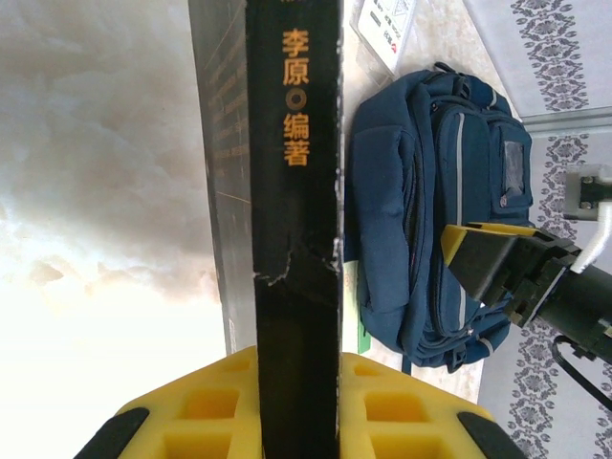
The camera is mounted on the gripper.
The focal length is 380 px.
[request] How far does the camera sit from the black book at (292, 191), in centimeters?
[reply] 5.7 cm.
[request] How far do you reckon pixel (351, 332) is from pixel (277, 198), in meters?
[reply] 0.302 m.
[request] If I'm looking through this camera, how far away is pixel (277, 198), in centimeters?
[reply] 5.7 cm.
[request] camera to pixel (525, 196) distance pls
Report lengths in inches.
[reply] 22.3 in.
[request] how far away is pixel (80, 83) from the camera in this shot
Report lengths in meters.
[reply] 0.181 m.
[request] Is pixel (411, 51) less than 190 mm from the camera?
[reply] No.
